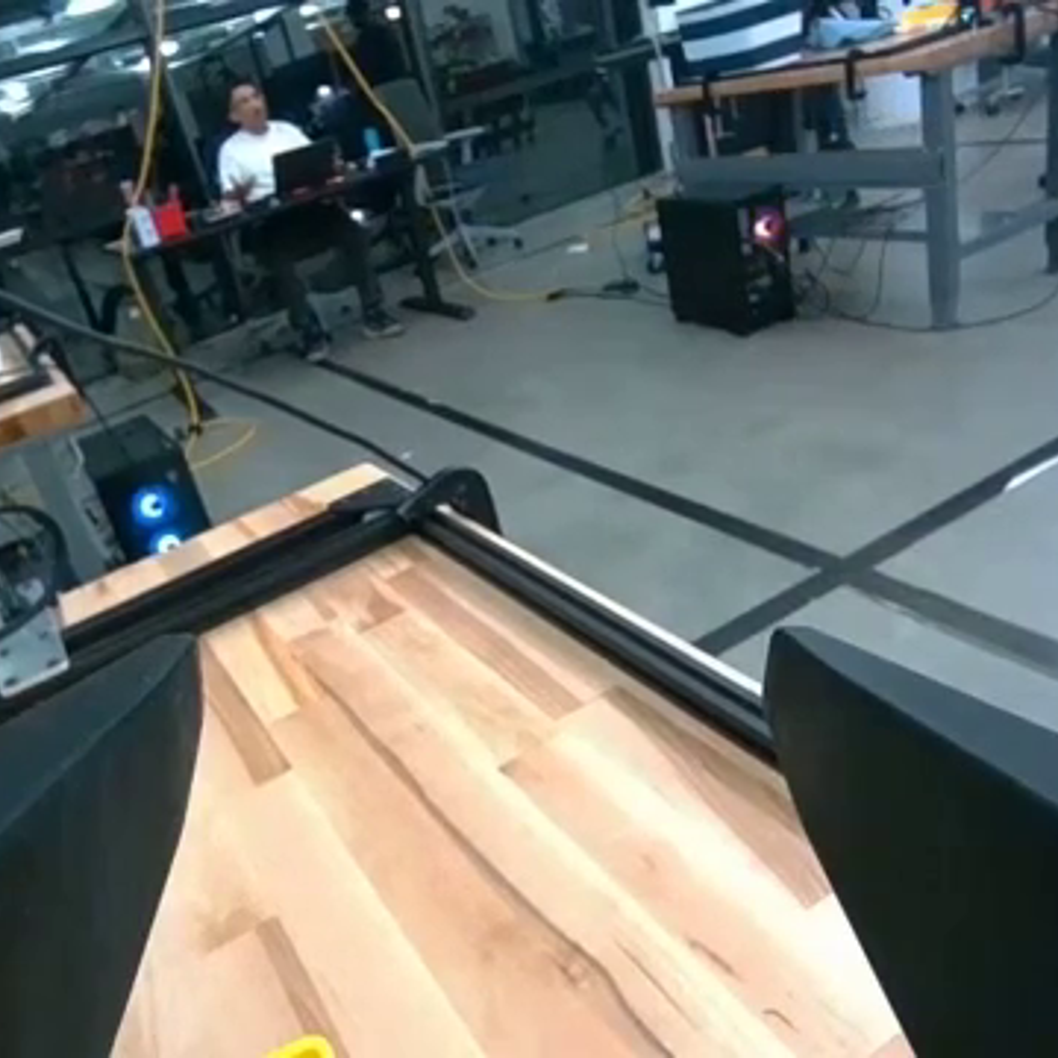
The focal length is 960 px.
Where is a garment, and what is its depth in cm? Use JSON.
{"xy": [248, 151], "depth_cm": 414.3}
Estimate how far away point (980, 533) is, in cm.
206.7
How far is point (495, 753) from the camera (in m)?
0.520
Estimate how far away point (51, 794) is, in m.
0.068
